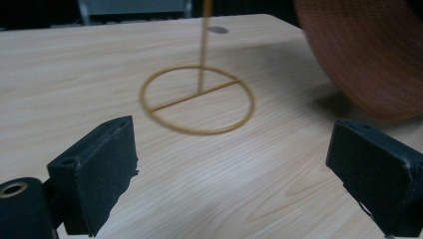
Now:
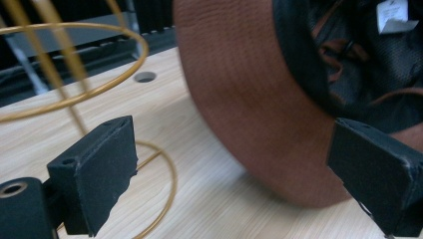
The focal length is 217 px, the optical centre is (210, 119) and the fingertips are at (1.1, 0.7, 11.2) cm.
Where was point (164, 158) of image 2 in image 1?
[241, 86]
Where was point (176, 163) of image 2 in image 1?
[253, 92]
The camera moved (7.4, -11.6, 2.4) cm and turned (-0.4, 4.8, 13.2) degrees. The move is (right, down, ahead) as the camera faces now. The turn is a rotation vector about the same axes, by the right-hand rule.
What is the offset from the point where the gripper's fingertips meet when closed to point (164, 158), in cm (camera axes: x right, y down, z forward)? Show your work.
In image 1: (241, 86)
Lens distortion: small
Corrected for the turn = (241, 86) rotated by (0.4, -4.8, -13.2) degrees = (214, 81)
Shift in y = 81 - 158 = -77 px
Pixels from centre = 81 - 119 = -38 px
Depth = (focal length · move down - pixels from centre · move ahead) / shift = (217 · (-11.6) - (-38) · 2.4) / (-77) = (-2517.2 - (-91.2)) / (-77) = -2426 / (-77) = 31.5 cm
Right of the camera ≈ -6.8 cm
Down from the camera ≈ 5.8 cm
Offset = (right, down, depth) - fingertips = (-6.8, 5.8, 31.5) - (1.1, 0.7, 11.2) = (-7.9, 5.1, 20.3) cm
If I closed now, would that point be between the fingertips? no
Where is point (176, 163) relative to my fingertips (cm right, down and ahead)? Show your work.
In image 1: (253, 92)
Lens distortion: small
Corrected for the turn = (253, 92) rotated by (0.4, -4.8, -13.2) degrees = (227, 84)
Shift in y = 84 - 163 = -79 px
Pixels from centre = 84 - 119 = -35 px
Depth = (focal length · move down - pixels from centre · move ahead) / shift = (217 · (-11.6) - (-35) · 2.4) / (-79) = (-2517.2 - (-84)) / (-79) = -2433.2 / (-79) = 30.8 cm
Right of the camera = (x - centre x) · depth / focal length = (176 - 210) · 30.8 / 217 = -4.8 cm
Down from the camera = (y - centre y) · depth / focal length = (163 - 119) · 30.8 / 217 = 6.2 cm
Offset = (right, down, depth) - fingertips = (-4.8, 6.2, 30.8) - (1.1, 0.7, 11.2) = (-5.9, 5.5, 19.6) cm
If I closed now, would that point be between the fingertips? no
